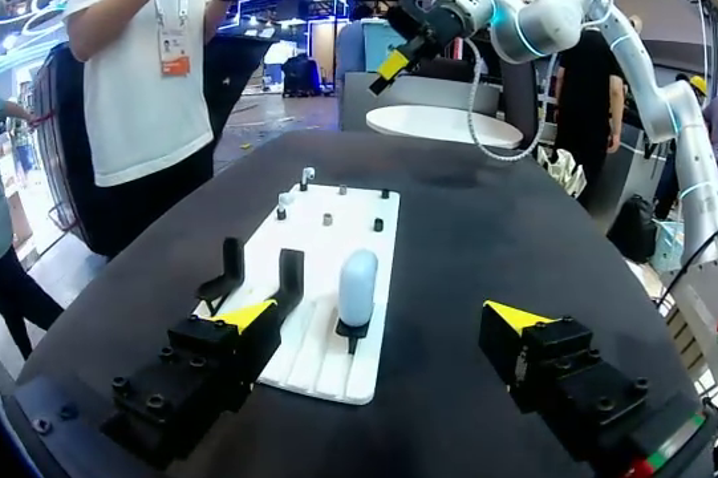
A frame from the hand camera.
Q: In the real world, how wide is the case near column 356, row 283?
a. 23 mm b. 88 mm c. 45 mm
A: a
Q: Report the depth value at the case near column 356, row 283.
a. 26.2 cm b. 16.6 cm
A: b
